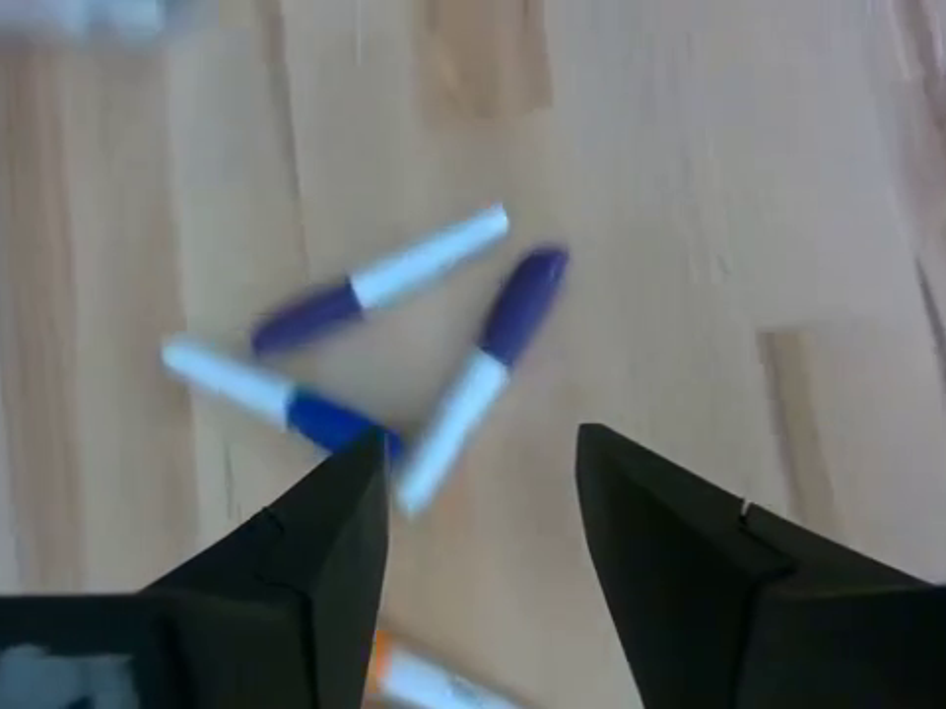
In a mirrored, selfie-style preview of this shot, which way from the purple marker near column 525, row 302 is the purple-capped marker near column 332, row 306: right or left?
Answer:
right
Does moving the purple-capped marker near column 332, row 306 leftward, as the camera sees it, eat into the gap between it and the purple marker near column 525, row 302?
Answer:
no
